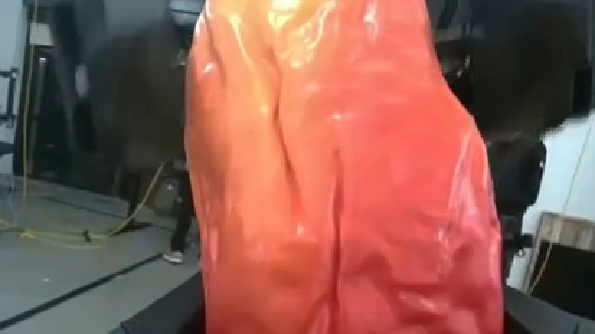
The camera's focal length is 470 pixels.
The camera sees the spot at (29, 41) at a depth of 519.6 cm.
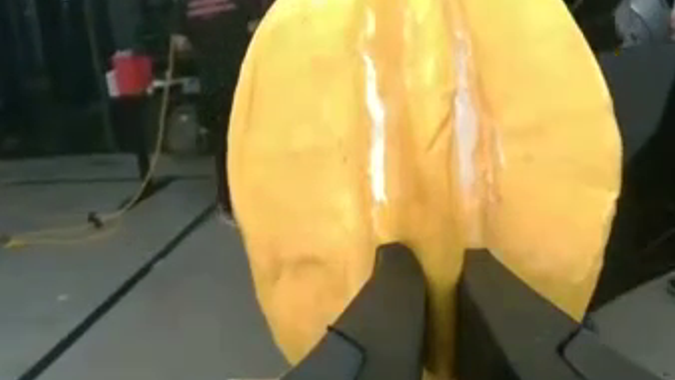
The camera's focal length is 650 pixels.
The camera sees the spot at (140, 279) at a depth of 329.5 cm.
